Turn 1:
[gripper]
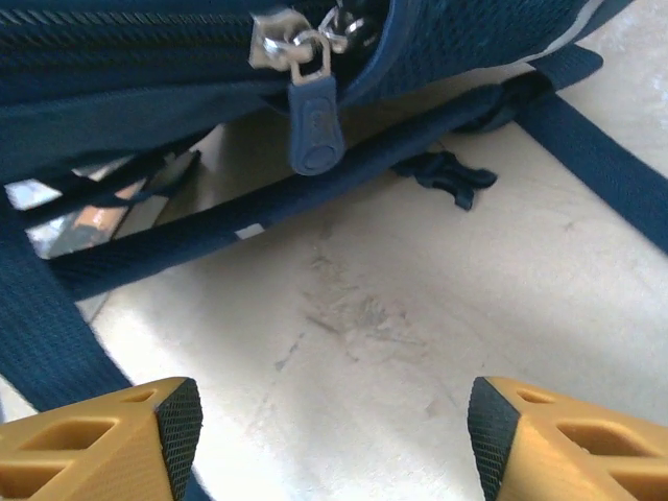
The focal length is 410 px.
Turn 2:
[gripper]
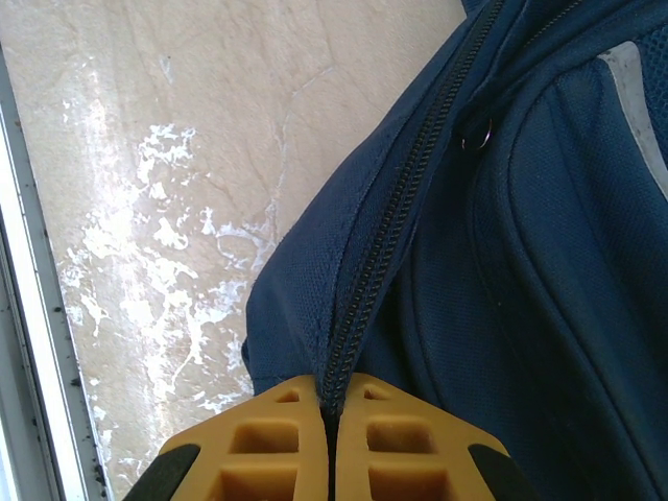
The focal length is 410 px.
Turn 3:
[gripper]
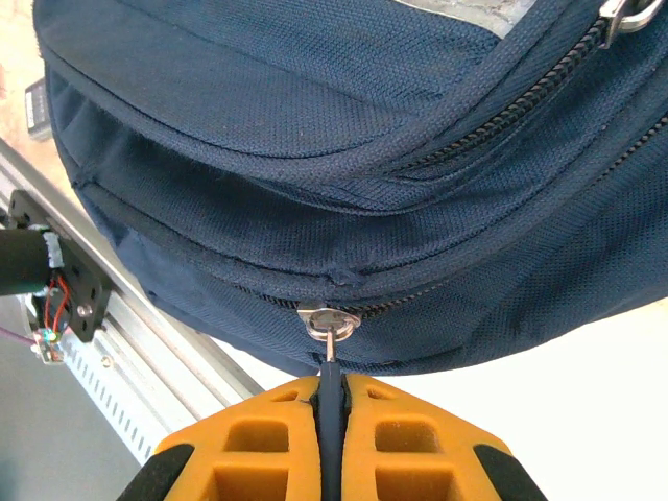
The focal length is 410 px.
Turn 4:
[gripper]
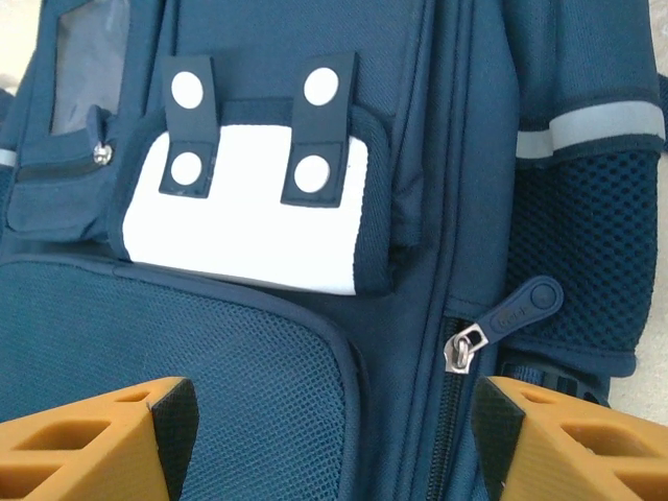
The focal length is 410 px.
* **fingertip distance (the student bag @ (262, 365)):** 2 inches.
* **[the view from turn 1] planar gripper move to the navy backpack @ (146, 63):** 2 inches left and 3 inches up.
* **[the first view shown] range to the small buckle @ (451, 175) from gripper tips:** 7 inches.
